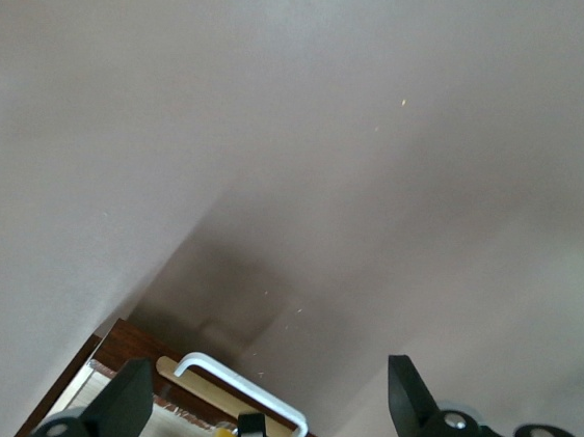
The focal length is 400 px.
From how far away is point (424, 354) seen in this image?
612mm

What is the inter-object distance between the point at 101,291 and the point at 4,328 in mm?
153

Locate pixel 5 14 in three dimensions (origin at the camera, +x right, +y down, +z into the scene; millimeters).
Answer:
(-319, -228, 448)

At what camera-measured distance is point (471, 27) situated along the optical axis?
0.472 metres

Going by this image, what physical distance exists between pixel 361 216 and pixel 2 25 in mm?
478

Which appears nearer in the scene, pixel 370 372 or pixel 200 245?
pixel 200 245

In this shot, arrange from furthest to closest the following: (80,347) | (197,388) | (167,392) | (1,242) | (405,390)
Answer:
(80,347) > (1,242) > (197,388) > (167,392) > (405,390)

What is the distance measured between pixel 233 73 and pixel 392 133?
0.688ft

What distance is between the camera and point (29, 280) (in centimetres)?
54.8

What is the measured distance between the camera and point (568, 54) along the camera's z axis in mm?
485

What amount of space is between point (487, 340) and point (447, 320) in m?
0.079

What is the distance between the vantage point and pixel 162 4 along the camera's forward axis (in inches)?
17.84

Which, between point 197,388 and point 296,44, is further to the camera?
point 296,44

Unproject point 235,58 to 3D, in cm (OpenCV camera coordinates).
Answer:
(-6.7, -18.9, 47.4)

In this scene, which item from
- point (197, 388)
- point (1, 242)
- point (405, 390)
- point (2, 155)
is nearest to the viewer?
point (405, 390)

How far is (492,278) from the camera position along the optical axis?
577 mm

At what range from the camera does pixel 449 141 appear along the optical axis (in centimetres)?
51.3

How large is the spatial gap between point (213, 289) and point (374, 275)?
0.745 ft

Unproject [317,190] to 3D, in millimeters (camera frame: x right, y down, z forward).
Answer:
(33, -37, 526)

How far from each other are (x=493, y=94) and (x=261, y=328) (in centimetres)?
44.2

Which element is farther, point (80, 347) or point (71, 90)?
point (80, 347)

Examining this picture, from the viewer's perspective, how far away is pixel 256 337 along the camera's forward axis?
59.0 cm

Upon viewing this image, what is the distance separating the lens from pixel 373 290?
1.885 ft
